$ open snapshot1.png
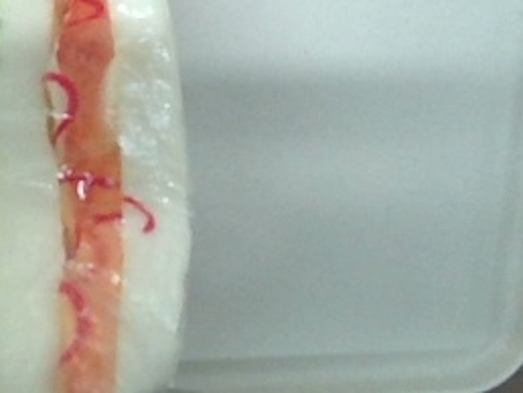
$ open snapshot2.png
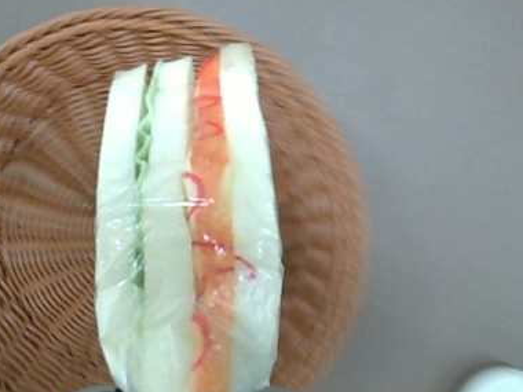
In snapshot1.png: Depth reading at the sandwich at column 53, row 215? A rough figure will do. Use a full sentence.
Seen from the camera, the sandwich at column 53, row 215 lies at a depth of 12 centimetres.
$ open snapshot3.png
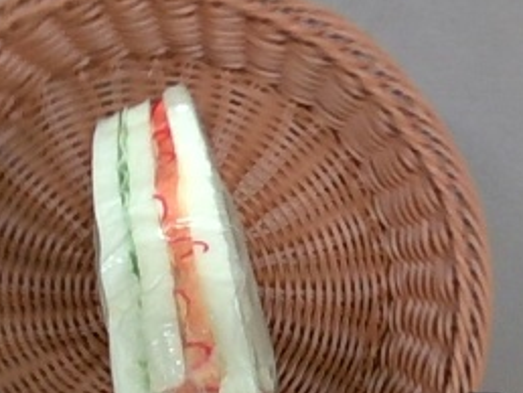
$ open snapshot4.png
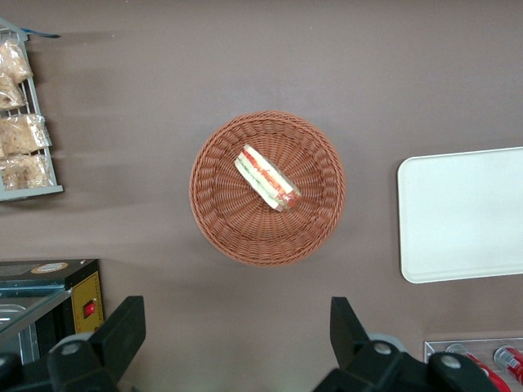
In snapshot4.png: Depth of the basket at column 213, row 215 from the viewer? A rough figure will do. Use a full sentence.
Looking through the camera, the basket at column 213, row 215 is about 64 centimetres away.
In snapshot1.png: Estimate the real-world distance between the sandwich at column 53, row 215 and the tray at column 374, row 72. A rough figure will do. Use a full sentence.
The 3D distance between the sandwich at column 53, row 215 and the tray at column 374, row 72 comes to 24 centimetres.
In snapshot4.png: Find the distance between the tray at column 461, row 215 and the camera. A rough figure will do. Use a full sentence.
The distance from the camera to the tray at column 461, row 215 is 65 centimetres.
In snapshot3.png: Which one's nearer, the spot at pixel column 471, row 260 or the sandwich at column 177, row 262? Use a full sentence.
Of the sandwich at column 177, row 262 and the spot at pixel column 471, row 260, the one nearer the lens is the sandwich at column 177, row 262.
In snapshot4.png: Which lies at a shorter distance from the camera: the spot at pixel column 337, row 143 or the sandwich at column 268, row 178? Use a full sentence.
Out of the spot at pixel column 337, row 143 and the sandwich at column 268, row 178, closest to the camera is the sandwich at column 268, row 178.
